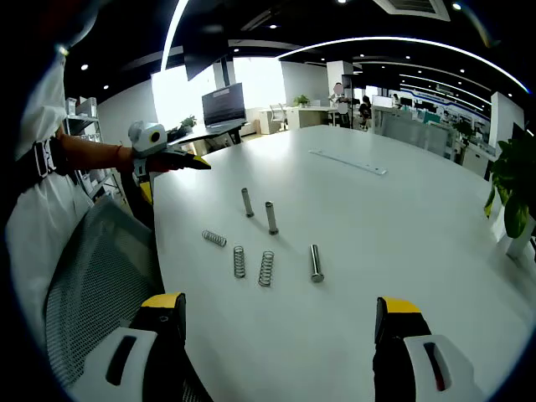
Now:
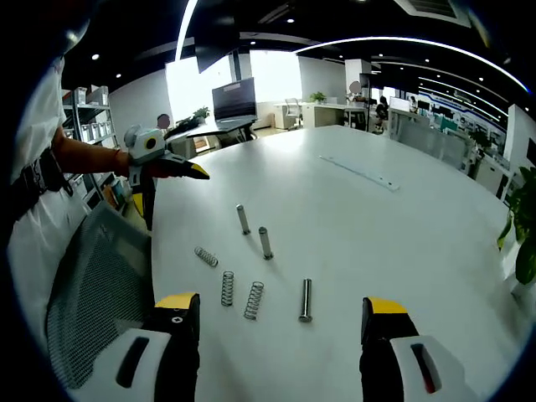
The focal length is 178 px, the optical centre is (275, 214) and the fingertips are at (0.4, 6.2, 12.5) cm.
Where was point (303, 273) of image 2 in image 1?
[308, 242]
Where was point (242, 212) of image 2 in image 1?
[246, 194]
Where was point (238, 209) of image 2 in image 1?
[242, 192]
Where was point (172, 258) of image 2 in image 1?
[179, 244]
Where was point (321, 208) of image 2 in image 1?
[317, 191]
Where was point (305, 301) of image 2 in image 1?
[314, 262]
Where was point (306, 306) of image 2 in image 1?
[316, 266]
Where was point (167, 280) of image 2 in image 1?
[176, 265]
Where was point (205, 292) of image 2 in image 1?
[214, 272]
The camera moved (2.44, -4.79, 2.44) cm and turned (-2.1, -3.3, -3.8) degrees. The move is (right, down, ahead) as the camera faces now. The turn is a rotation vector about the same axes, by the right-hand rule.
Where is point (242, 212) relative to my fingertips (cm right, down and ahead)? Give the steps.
Same point in image 1: (246, 194)
Lens distortion: small
Without the rotation = (246, 194) rotated by (2.1, 3.3, 3.8) degrees = (258, 186)
Shift in y = 186 − 212 = -26 px
Pixels from centre = 186 − 214 = -28 px
Depth = (focal length × move down − pixels from centre × move ahead) ÷ shift = (178 × (-4.79) − (-28) × 2.44) ÷ (-26) = (-852.62 − (-68.32)) ÷ (-26) = -784.3 ÷ (-26) = 30.2 cm
Right of the camera = (x − centre x) × depth ÷ focal length = (242 − 275) × 30.2 ÷ 178 = -5.6 cm
Down from the camera = (y − centre y) × depth ÷ focal length = (212 − 214) × 30.2 ÷ 178 = -0.3 cm
Offset = (right, down, depth) − fingertips = (-5.6, -0.3, 30.2) − (0.4, 6.2, 12.5) = (-6.0, -6.5, 17.7) cm
If I closed now, would that point be between the fingertips? no
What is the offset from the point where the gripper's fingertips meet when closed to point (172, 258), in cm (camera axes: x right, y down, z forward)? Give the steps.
Same point in image 1: (179, 244)
Lens distortion: too large to triangulate
Depth ≈ 28.4 cm
Right of the camera ≈ -19.1 cm
Down from the camera ≈ 8.1 cm
Offset = (right, down, depth) − fingertips = (-19.1, 8.1, 28.4) − (0.4, 6.2, 12.5) = (-19.5, 1.9, 15.9) cm
If I closed now, would that point be between the fingertips? no
